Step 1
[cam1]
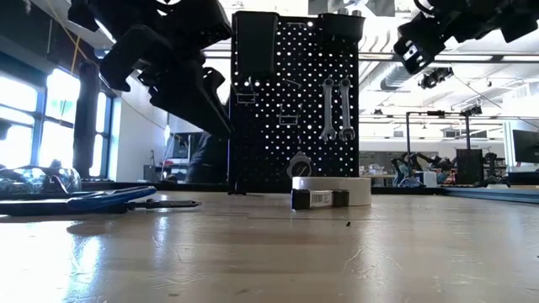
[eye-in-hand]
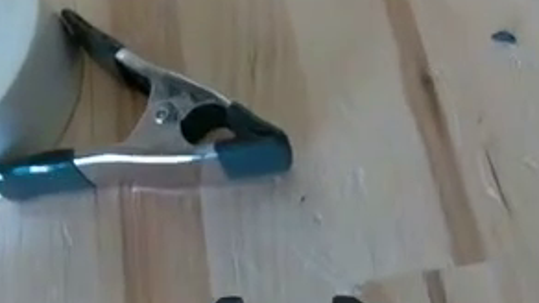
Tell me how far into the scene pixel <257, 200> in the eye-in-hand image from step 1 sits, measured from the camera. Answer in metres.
around 0.204 meters
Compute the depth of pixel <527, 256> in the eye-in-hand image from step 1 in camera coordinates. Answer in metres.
around 0.182 meters
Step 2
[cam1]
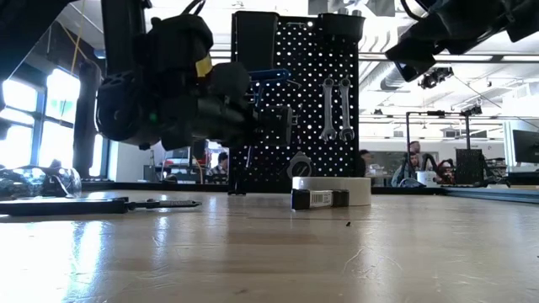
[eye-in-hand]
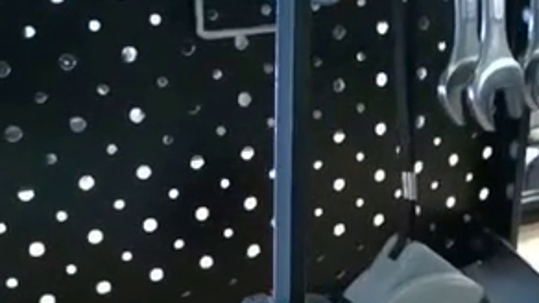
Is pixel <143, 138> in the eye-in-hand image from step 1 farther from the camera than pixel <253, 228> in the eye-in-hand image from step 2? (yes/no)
no
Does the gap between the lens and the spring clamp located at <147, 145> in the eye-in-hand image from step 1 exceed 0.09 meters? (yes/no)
yes
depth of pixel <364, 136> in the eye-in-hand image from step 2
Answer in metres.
around 0.314 meters
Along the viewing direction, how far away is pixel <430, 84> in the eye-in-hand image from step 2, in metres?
around 0.326 meters
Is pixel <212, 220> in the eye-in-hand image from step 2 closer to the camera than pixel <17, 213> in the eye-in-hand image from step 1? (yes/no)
no
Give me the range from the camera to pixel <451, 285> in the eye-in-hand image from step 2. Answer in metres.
around 0.205 meters
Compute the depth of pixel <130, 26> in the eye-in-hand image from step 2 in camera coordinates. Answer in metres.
around 0.248 meters
